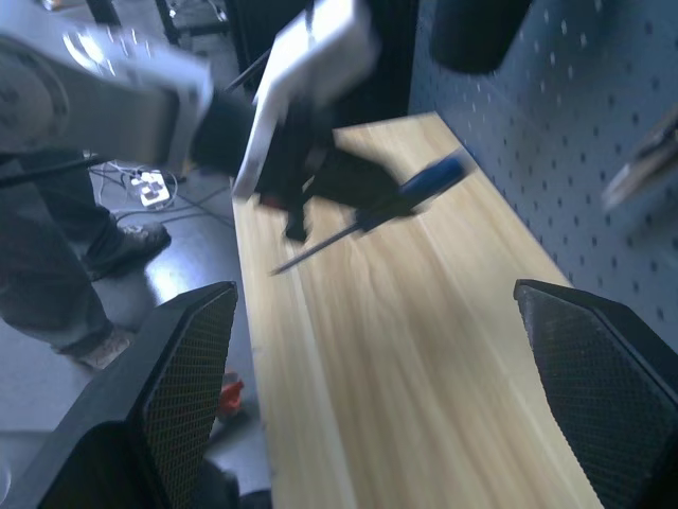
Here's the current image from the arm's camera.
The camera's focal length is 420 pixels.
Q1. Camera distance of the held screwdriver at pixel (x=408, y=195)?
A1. It's roughly 25.7 cm from the lens.

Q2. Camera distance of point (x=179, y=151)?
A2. It's roughly 21.4 cm from the lens.

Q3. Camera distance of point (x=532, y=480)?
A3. It's roughly 27.6 cm from the lens.

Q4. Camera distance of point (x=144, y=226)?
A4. It's roughly 130.1 cm from the lens.

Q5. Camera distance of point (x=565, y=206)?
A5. It's roughly 36.4 cm from the lens.

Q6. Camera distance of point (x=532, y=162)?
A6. It's roughly 39.7 cm from the lens.

